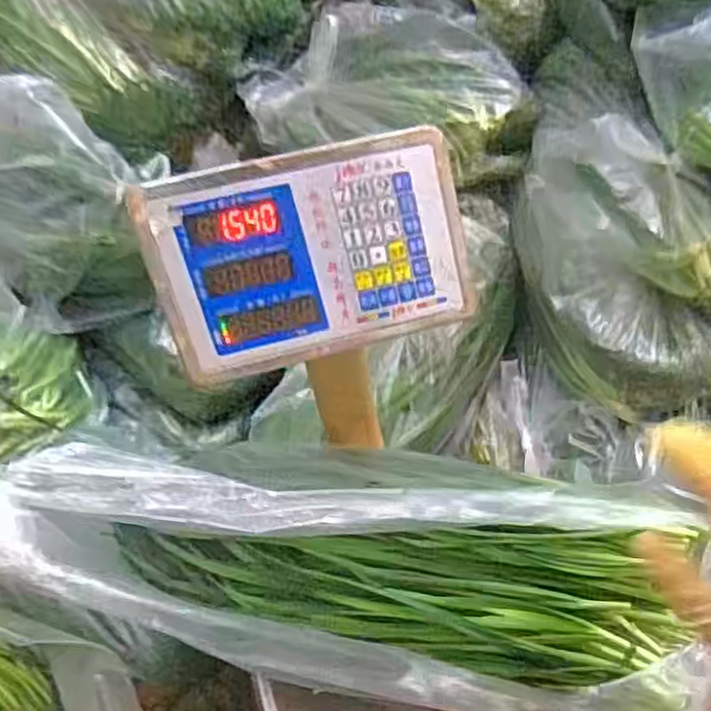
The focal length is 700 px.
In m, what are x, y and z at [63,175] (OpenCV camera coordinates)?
(-0.332, -0.194, 0.971)

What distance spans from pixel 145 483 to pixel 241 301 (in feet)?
0.574

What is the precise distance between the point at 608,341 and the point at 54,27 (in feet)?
2.854

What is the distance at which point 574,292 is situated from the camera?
785 millimetres

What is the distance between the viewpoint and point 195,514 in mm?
461

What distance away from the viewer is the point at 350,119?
3.445 ft

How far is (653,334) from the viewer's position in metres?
0.754

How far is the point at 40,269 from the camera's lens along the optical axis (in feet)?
3.114

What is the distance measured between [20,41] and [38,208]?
29.8cm

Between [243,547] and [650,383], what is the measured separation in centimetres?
47.1

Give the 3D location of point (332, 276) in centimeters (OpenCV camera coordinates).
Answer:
(-1.2, -5.4, 58.6)

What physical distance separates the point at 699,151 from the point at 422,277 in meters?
0.374

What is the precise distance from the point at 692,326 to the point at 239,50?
781 mm

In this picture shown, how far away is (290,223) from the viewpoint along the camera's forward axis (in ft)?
1.902

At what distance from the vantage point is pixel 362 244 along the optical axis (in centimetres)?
58.3

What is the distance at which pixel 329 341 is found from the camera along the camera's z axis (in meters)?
0.595

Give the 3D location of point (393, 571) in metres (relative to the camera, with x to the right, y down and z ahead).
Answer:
(0.033, 0.184, 0.568)

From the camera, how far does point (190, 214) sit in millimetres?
567
